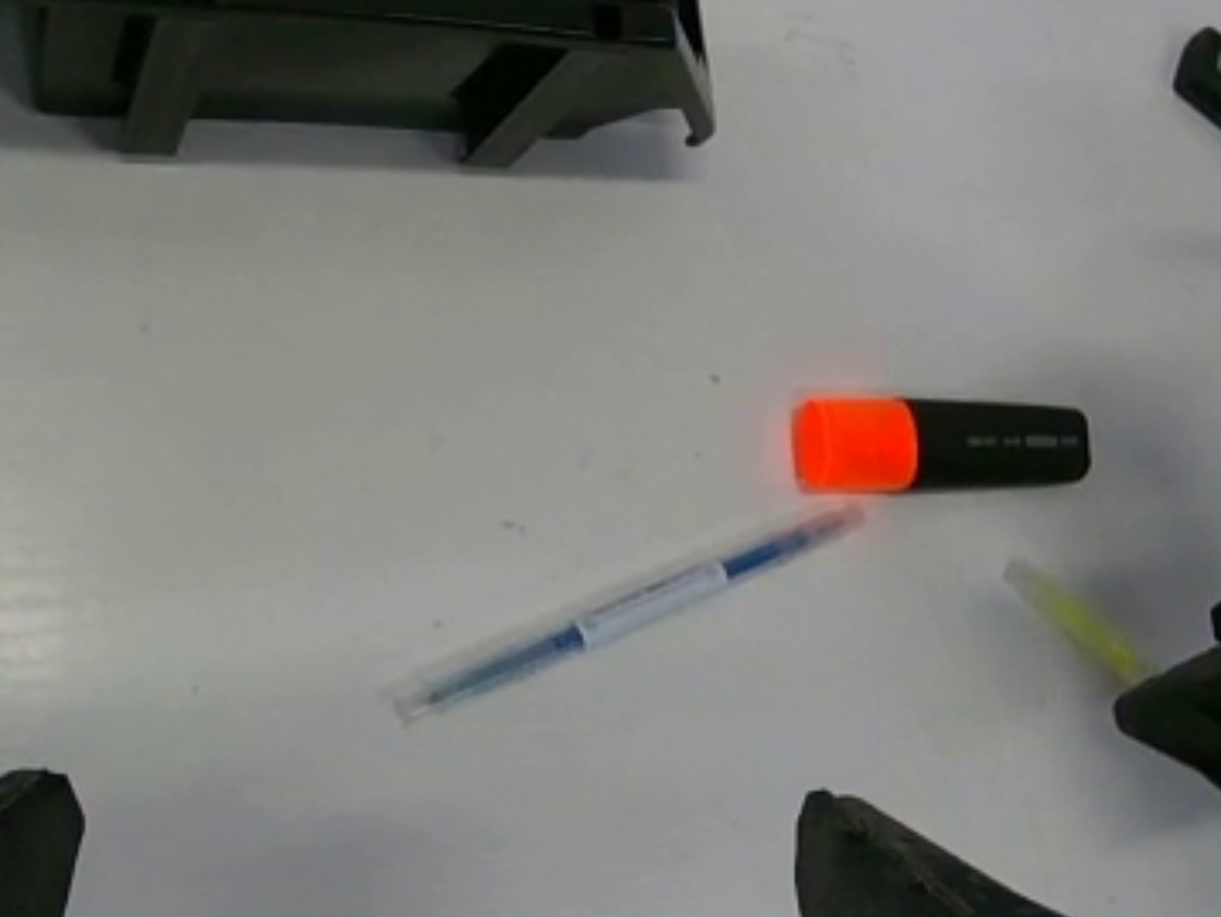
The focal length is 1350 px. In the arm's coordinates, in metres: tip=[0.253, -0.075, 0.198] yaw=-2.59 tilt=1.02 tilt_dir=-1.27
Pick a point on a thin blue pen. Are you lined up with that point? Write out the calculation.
Thin blue pen: at (619, 601)
Where the gripper would land if lowered vertically: (167, 793)
Error right in the image: about 0.122 m
Error up in the image: about 0.053 m
Image right, in the arm's axes = (cos(yaw), sin(yaw)) = (cos(-2.59), sin(-2.59)) = (-0.852, -0.524)
Image up, in the arm's axes = (-sin(yaw), cos(yaw)) = (0.524, -0.852)
Move = error right * image right + error up * image up = 0.122 * (-0.852, -0.524) + 0.053 * (0.524, -0.852) = (-0.076, -0.109) m
Goal = tip + move = (0.253, -0.075) + (-0.076, -0.109) = (0.177, -0.184) m
Distance to move = sqrt((-0.076)^2 + (-0.109)^2) = 0.133 m
Lined up (within 0.02 m)? 0.133 >= 0.02, so no
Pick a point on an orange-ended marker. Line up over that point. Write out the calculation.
Orange-ended marker: at (943, 444)
Where the gripper would land if lowered vertically: (167, 793)
Error right in the image: about 0.219 m
Error up in the image: about 0.102 m
Image right, in the arm's axes = (cos(yaw), sin(yaw)) = (cos(-2.59), sin(-2.59)) = (-0.852, -0.524)
Image up, in the arm's axes = (-sin(yaw), cos(yaw)) = (0.524, -0.852)
Move = error right * image right + error up * image up = 0.219 * (-0.852, -0.524) + 0.102 * (0.524, -0.852) = (-0.133, -0.202) m
Goal = tip + move = (0.253, -0.075) + (-0.133, -0.202) = (0.120, -0.277) m
Distance to move = sqrt((-0.133)^2 + (-0.202)^2) = 0.242 m
Lined up already (within 0.02 m)? 0.242 >= 0.02, so no
